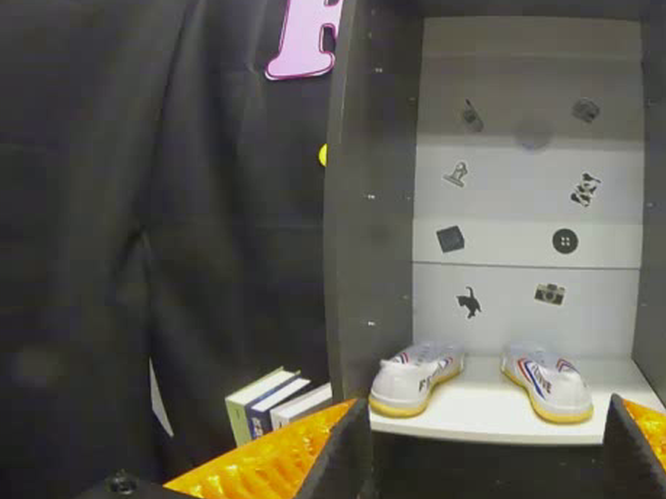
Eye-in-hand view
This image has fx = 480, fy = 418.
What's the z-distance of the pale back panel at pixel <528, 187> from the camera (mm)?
657 mm
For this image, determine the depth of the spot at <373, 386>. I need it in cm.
52.9 cm
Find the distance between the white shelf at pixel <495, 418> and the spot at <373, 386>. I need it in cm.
14.4 cm
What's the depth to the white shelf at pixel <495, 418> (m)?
0.480 m
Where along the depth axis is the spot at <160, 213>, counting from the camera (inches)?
41.8 in
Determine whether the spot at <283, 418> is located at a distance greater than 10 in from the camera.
yes
